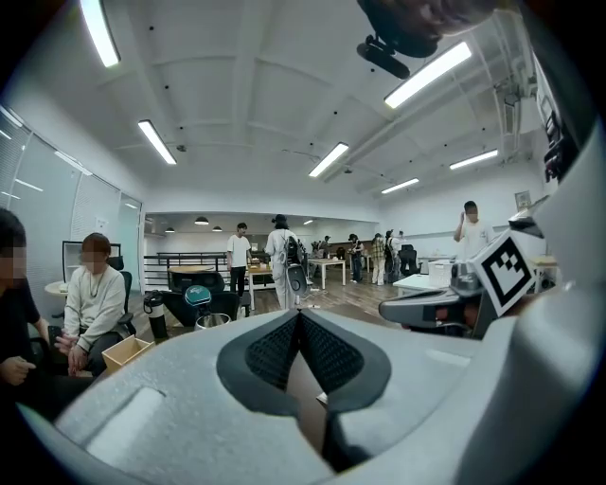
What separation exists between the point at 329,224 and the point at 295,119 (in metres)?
3.943

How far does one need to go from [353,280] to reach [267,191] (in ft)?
12.968

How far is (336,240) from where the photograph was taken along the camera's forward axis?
18.588 ft

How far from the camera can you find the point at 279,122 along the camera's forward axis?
2.489 m

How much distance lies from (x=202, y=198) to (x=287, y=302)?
3.458 m

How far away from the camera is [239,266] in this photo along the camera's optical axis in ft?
9.740

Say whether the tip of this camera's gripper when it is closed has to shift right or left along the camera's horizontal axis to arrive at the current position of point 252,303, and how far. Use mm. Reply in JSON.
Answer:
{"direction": "left", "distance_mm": 924}

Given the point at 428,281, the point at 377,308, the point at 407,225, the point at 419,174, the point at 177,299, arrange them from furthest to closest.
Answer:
the point at 407,225 → the point at 419,174 → the point at 377,308 → the point at 428,281 → the point at 177,299

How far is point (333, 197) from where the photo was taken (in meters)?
4.846

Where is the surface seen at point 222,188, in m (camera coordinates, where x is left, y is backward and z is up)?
(2.168, -3.567, 1.480)

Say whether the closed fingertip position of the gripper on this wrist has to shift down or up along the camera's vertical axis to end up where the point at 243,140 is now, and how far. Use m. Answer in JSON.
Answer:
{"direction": "up", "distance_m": 2.463}

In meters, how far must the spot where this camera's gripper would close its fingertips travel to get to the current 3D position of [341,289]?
4.018

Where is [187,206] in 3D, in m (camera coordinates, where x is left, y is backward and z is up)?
(3.020, -3.198, 0.916)

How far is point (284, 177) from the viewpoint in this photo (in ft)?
13.888

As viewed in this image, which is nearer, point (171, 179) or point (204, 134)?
point (204, 134)

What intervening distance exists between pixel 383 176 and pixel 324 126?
2658mm

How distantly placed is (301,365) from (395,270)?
4392 millimetres

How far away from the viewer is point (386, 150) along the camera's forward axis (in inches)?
117.39

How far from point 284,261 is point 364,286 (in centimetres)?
285.5

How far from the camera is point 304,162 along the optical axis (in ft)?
12.522

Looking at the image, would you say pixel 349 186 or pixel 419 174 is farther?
pixel 349 186

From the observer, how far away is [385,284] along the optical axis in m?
3.774

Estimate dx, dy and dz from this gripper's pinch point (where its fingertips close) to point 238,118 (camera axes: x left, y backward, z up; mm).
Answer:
(1264, -2137, 2540)

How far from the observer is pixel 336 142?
9.938ft

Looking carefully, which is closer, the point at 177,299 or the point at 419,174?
the point at 177,299

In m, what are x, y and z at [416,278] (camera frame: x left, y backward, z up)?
(-1.388, -1.412, -0.442)

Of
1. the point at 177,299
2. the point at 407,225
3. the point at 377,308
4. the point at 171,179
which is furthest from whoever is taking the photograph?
the point at 407,225
